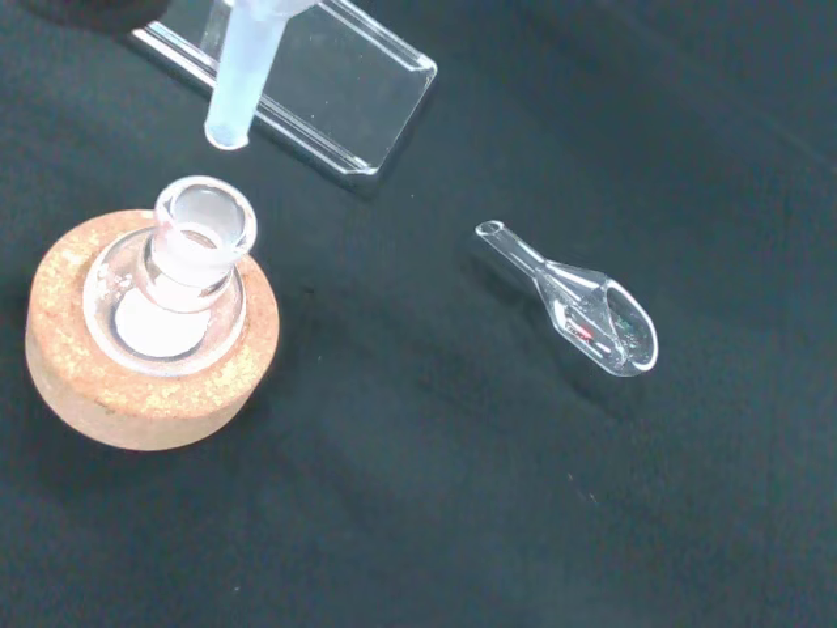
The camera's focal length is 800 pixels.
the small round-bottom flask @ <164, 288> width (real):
4.7 centimeters
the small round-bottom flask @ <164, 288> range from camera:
24.0 centimeters
